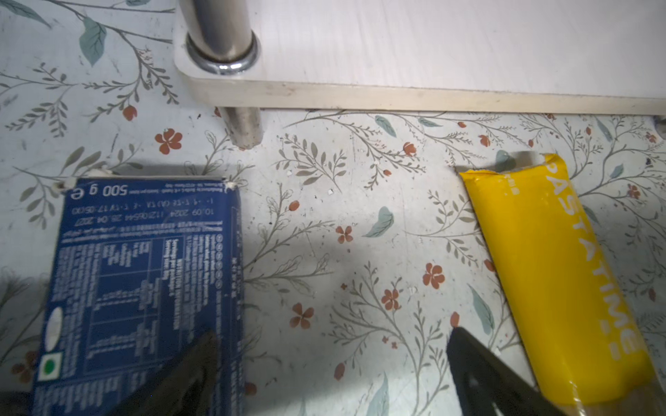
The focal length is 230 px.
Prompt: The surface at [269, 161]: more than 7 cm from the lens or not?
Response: Yes.

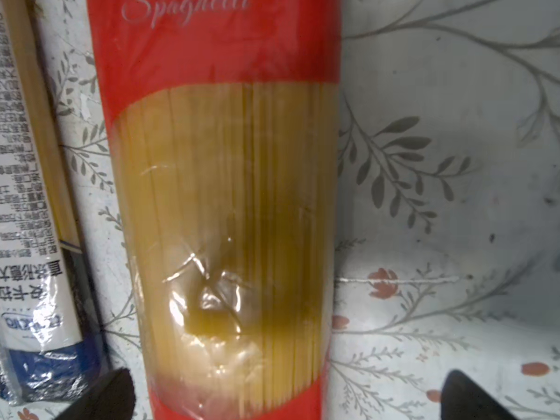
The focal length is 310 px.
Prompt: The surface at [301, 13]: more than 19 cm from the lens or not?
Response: No.

